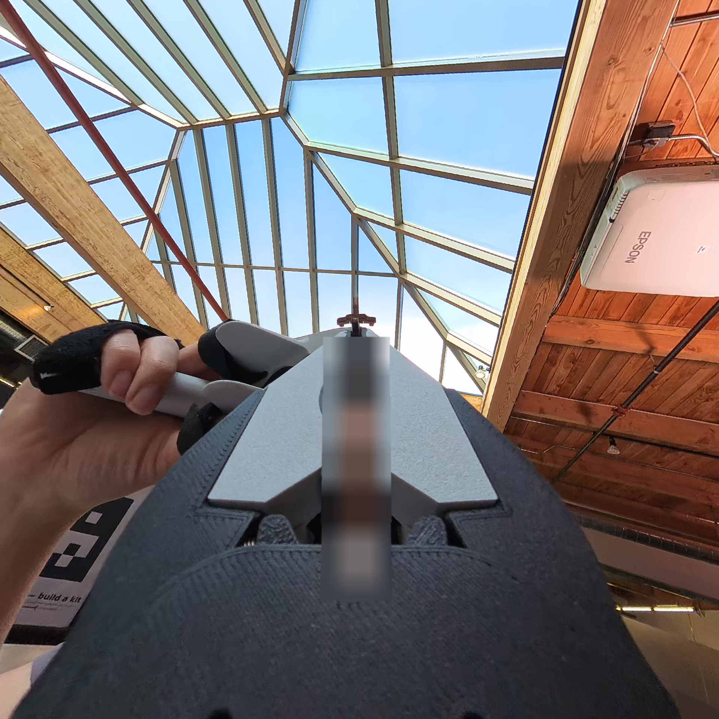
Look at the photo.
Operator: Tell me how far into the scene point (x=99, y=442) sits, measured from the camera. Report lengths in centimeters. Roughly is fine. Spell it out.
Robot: seventeen centimetres
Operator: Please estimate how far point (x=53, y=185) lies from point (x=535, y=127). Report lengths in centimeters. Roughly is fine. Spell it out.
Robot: four hundred eighty centimetres
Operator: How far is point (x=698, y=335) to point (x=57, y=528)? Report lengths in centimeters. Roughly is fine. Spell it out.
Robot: three hundred fifty-five centimetres
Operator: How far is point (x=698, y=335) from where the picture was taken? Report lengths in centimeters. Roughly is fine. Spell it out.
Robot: two hundred thirty-four centimetres
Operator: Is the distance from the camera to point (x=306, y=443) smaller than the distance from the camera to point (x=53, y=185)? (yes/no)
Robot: yes
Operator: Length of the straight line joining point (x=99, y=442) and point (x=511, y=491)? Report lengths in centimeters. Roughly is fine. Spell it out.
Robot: twenty-one centimetres
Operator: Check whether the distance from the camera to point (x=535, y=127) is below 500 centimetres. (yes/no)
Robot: yes
